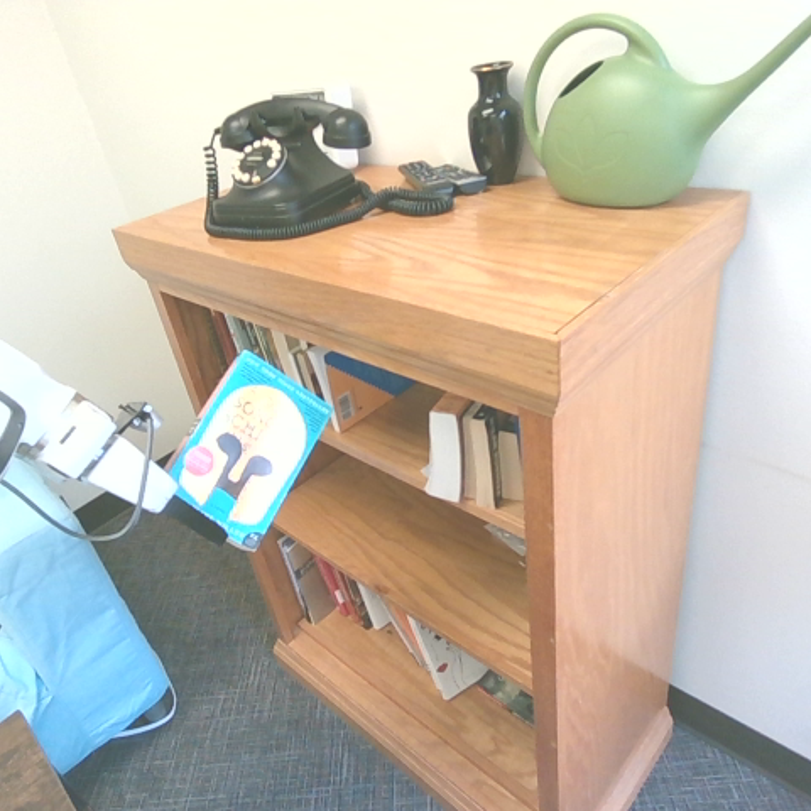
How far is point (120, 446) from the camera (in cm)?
63.1
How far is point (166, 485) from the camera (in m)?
0.644
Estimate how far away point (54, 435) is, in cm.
64.5
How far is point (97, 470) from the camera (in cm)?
62.3
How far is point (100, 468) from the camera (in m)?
0.623
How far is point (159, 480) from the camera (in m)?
0.641
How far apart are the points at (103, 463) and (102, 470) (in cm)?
0.7
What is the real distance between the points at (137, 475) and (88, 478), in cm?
4.3
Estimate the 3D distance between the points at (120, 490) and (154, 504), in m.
0.034
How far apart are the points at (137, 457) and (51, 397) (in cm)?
10.9
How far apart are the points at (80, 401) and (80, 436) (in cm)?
6.2
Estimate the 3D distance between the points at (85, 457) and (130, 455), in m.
0.040
